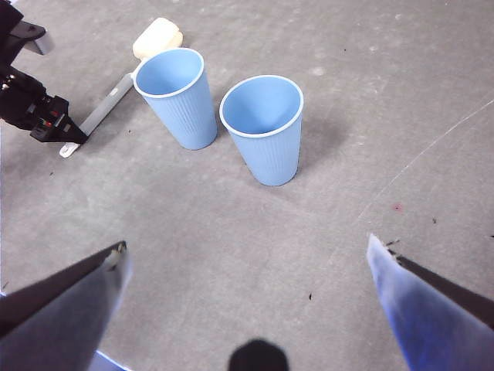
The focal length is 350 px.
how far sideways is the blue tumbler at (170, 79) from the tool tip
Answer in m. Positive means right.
-0.100
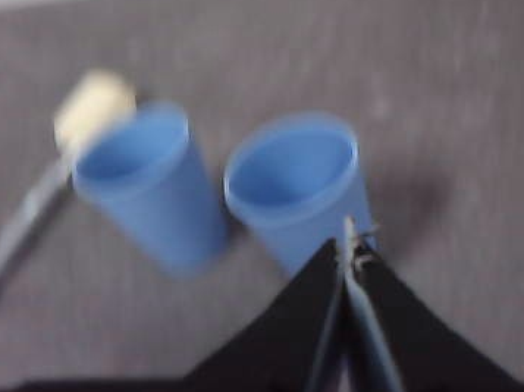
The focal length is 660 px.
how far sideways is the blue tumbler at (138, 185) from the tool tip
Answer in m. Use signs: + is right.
-0.130
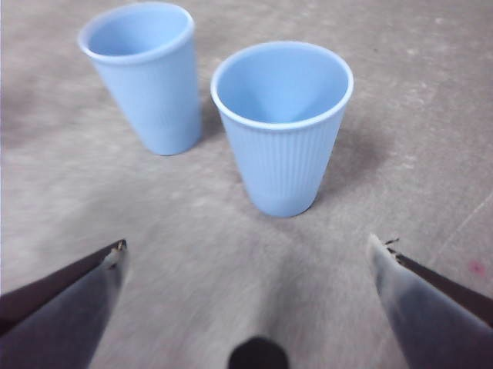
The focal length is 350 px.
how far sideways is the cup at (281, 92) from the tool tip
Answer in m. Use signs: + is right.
0.021
